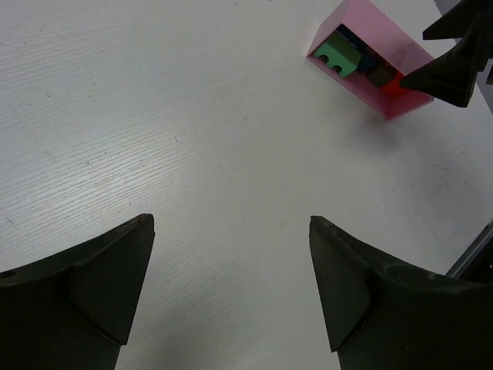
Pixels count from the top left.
Say whether the green notched block is less than 0.14 metres from the pincer tips.
=> No
Is the pink box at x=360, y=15 at a distance of less than 0.2 metres from the tips of the gripper fingers?
=> No
